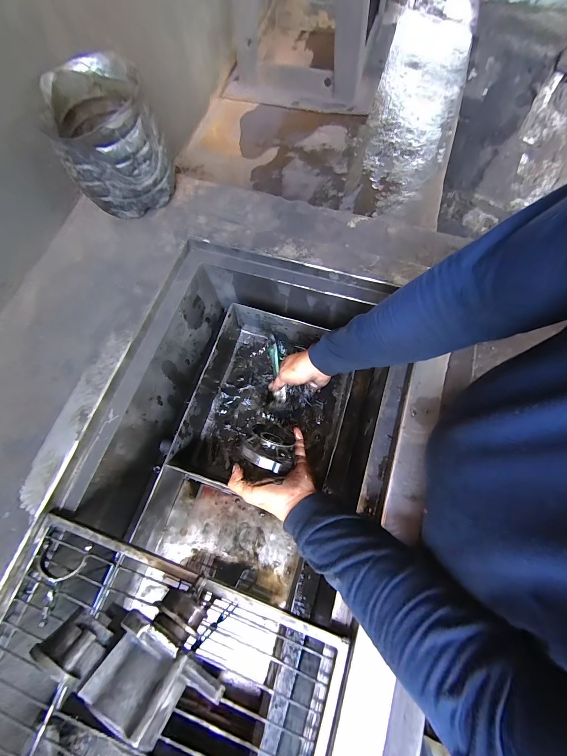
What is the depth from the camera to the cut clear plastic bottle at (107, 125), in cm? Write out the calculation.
Edges: (73, 57), (140, 218)
Real size across the view: about 29.6 cm
Apparent size = sqrt((140 - 73)^2 + (218 - 57)^2) = 174 px
Focal length: about 300 px
Distance from the camera = focal length * real size / apparent size = 300 * 29.6 / 174 = 51.0 cm
